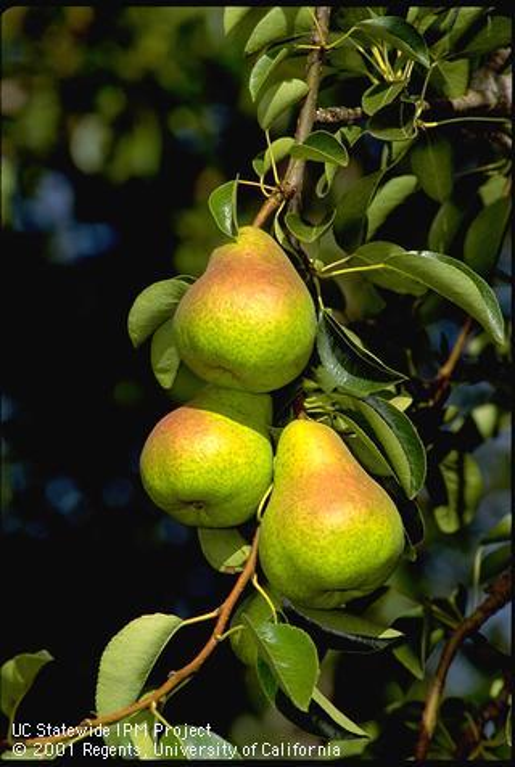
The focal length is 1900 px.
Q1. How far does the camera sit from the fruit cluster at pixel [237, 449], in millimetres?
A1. 925 millimetres

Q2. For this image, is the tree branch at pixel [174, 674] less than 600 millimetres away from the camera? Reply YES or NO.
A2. NO

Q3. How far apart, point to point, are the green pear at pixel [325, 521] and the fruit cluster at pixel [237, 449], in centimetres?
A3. 6.1 centimetres

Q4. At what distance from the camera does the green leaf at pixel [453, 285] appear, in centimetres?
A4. 92.5 centimetres

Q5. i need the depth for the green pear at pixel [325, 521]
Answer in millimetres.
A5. 895 millimetres

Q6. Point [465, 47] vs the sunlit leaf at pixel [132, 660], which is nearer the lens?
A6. The sunlit leaf at pixel [132, 660]

